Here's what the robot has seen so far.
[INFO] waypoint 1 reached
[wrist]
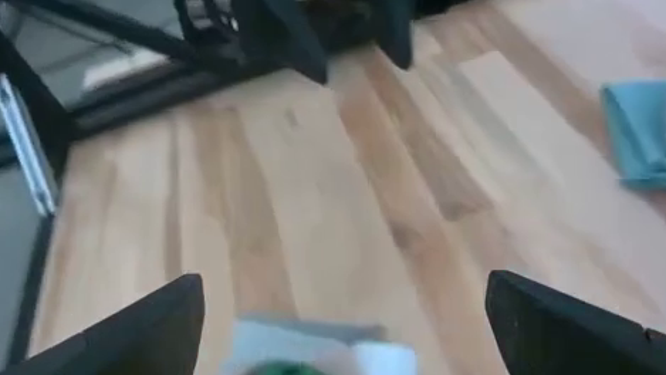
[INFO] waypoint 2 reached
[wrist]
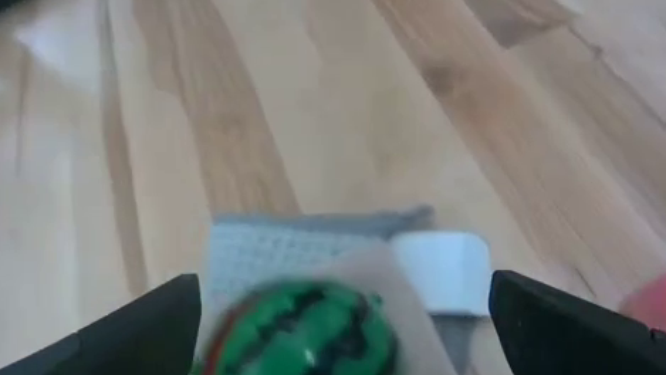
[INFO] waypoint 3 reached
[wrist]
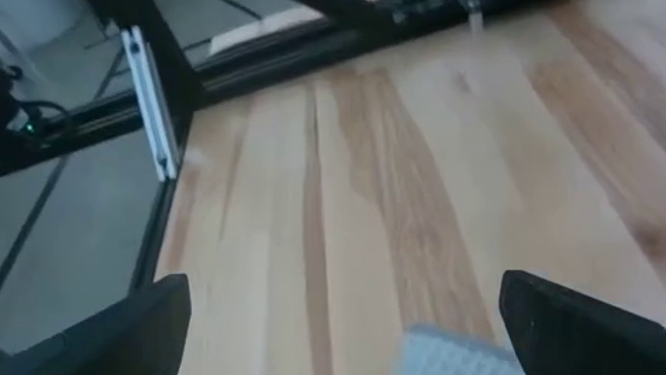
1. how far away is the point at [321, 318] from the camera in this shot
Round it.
From the lens, the point at [321, 318] is about 28cm away.
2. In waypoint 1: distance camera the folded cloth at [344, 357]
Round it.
The folded cloth at [344, 357] has a depth from the camera of 28cm.
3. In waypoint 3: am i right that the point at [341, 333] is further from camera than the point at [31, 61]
No
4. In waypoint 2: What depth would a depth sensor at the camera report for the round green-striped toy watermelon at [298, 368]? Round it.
From the lens, the round green-striped toy watermelon at [298, 368] is about 12cm away.
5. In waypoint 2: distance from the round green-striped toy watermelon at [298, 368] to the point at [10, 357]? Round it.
The distance of the round green-striped toy watermelon at [298, 368] from the point at [10, 357] is about 21cm.
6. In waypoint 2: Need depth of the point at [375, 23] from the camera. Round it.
By my estimate, the point at [375, 23] is 28cm from the camera.
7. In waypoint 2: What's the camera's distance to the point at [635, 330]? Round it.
Looking through the camera, the point at [635, 330] is about 8cm away.
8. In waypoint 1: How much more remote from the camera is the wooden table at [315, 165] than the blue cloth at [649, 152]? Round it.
Relative to the camera, the wooden table at [315, 165] is deeper than the blue cloth at [649, 152] by 10cm.
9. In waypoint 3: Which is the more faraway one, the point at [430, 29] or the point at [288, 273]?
In terms of distance to the camera, between the point at [430, 29] and the point at [288, 273] the larger belongs to the point at [430, 29].
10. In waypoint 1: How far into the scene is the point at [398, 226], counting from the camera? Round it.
The distance between the lens and the point at [398, 226] is 37cm.
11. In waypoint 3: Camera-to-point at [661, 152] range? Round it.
By my estimate, the point at [661, 152] is 30cm from the camera.
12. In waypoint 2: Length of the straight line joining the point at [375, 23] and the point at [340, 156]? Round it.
From the point at [375, 23] to the point at [340, 156] it is 9cm.
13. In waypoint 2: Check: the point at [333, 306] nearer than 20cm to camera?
Yes
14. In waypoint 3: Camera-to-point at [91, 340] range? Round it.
The camera depth at the point at [91, 340] is 7cm.
